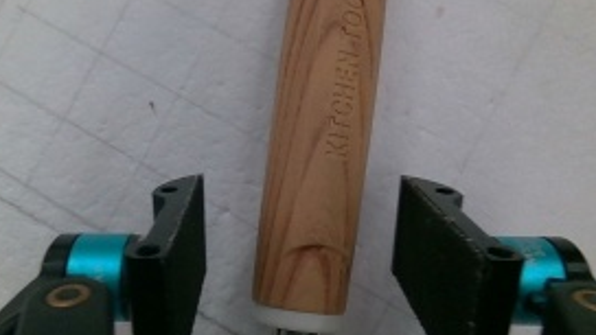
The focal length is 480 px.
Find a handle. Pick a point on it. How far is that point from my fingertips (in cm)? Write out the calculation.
Where the fingertips would meet: at (297, 224), depth ≈ 11.4 cm
Handle: at (329, 66), depth ≈ 10.0 cm
Ahead = object depth - fingertip depth = 10.0 - 11.4 = -1.4 cm
Right of the fingertips ≈ 0.6 cm
Down from the fingertips ≈ -3.4 cm
Total distance = sqrt(ahead^2 + right^2 + down^2) = sqrt((-1.4)^2 + 0.6^2 + (-3.4)^2) = 3.7 cm
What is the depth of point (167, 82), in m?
0.120
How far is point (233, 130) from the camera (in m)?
0.119
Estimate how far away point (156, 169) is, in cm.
12.0
